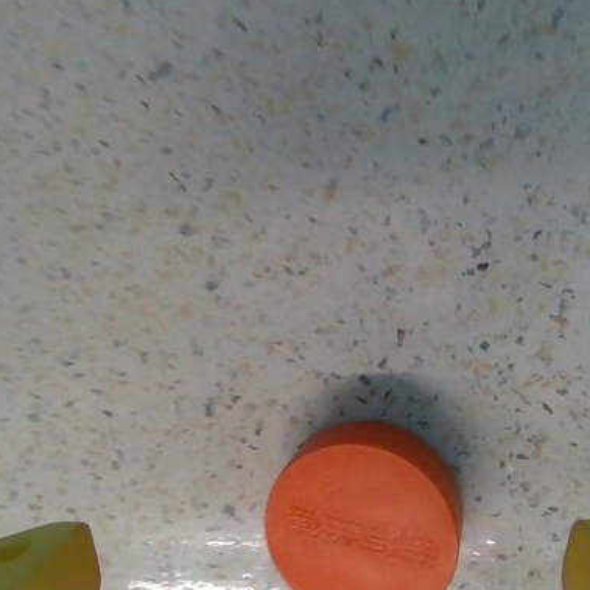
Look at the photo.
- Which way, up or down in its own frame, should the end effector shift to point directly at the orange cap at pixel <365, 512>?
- Down
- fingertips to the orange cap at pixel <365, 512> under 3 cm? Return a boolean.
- False
